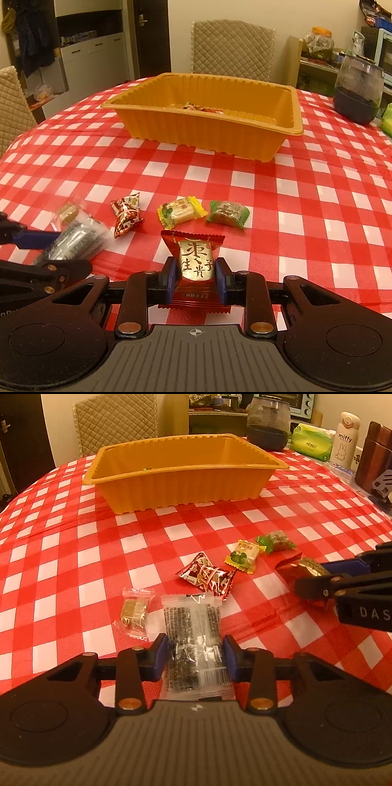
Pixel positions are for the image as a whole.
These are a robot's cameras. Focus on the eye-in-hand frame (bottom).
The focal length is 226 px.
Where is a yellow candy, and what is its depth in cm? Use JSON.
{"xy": [244, 556], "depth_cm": 22.2}
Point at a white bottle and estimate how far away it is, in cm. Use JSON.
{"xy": [346, 439], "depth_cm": 40.8}
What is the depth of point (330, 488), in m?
0.383
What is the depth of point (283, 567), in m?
0.187
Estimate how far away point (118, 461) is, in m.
0.368
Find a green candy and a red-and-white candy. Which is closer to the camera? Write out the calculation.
Green candy: pixel (276, 542), depth ≈ 23.5 cm
Red-and-white candy: pixel (207, 578), depth ≈ 19.9 cm
Comparison: 19.9 < 23.5
Answer: red-and-white candy
